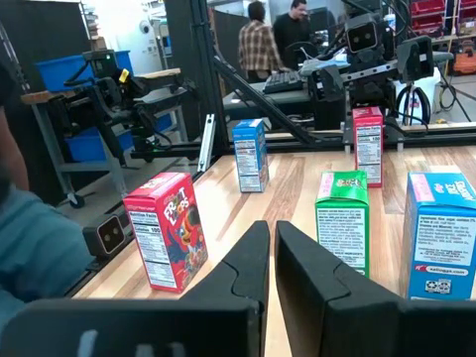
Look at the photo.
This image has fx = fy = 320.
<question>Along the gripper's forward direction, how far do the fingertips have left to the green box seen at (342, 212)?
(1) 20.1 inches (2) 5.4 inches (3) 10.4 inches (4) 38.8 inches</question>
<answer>2</answer>
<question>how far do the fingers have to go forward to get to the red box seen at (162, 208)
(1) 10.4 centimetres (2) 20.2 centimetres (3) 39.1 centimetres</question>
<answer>2</answer>
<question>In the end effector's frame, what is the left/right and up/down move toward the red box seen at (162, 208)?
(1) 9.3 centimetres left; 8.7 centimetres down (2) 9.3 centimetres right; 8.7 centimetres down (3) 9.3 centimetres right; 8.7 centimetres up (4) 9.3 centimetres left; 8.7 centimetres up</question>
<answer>1</answer>
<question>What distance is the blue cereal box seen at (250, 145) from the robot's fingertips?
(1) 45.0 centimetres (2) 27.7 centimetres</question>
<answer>1</answer>
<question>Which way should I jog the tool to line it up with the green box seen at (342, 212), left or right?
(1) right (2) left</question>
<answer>1</answer>
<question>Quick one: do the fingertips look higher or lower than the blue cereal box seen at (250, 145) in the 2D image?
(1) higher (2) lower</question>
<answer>2</answer>
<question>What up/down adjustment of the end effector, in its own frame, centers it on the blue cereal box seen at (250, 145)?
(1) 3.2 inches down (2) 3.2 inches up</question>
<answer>1</answer>
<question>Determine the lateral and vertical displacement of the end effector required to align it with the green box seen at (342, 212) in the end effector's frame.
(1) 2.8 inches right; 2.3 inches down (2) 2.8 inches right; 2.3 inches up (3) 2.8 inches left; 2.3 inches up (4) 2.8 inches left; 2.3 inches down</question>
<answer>1</answer>
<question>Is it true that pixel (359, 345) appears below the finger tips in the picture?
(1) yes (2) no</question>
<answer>1</answer>
